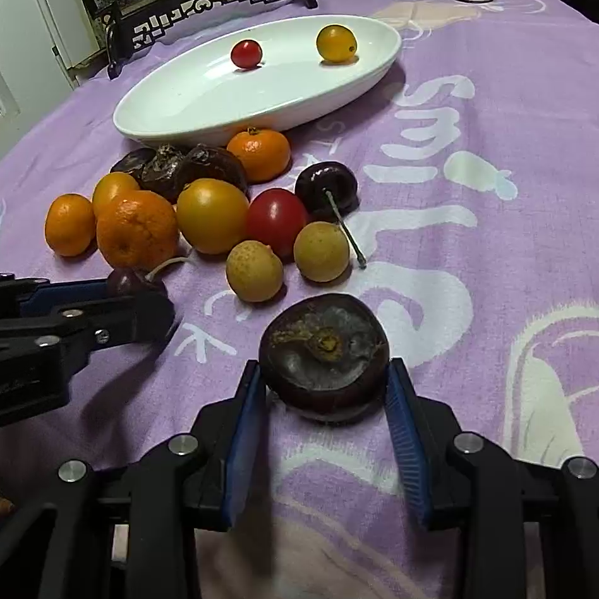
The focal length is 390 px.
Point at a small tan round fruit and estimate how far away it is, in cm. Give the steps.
Pixel: (320, 246)
Edges: (321, 222), (321, 282)
Size in pixels = 282 - 222 = 60 px
Physical size ≈ 2.5 cm
Depth = focal length × physical size / size in pixels = 390 × 2.5 / 60 = 16.2 cm
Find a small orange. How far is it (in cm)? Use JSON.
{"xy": [71, 214], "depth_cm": 20.3}
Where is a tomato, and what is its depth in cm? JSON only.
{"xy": [275, 220], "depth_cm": 17.1}
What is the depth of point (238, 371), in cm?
14.2
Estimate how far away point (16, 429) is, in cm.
13.4
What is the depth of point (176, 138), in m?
0.22
